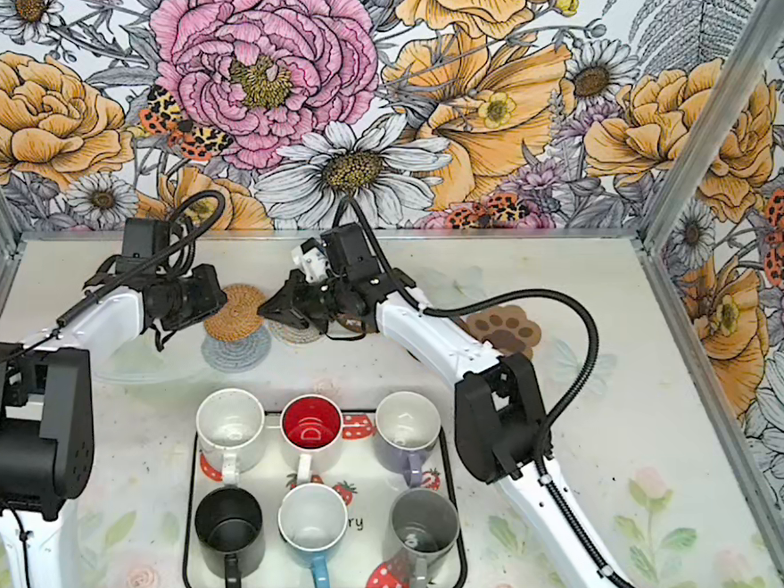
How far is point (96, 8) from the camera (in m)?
0.96
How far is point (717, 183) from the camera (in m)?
1.11
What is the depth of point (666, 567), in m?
0.86
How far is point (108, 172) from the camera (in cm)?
119.3
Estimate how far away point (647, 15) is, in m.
0.98
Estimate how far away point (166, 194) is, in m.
1.23
